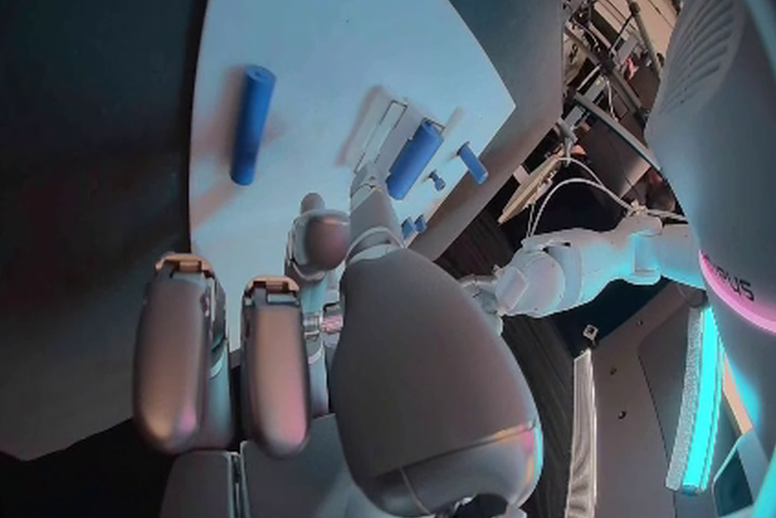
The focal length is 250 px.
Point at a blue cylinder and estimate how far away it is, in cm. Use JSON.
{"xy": [257, 81], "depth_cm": 8.7}
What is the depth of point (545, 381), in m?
1.705
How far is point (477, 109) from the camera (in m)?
0.242
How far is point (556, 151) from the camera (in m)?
1.274
